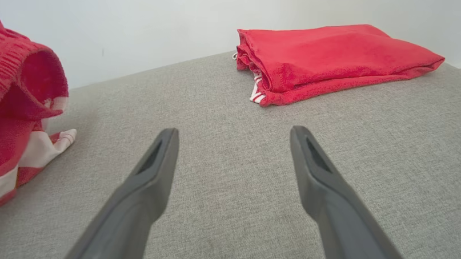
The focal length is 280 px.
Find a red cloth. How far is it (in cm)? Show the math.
Position in the image: (305, 63)
Opposite edges: (238, 68), (444, 59)
Apparent size = √((444 − 238)² + (68 − 59)²) = 206 px
Real size ≈ 23.3 cm
Distance = focal length × real size / apparent size = 280 × 23.3 / 206 = 31.7 cm
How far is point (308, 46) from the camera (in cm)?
32.5
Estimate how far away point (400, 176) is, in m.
0.202
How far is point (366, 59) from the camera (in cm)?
31.1
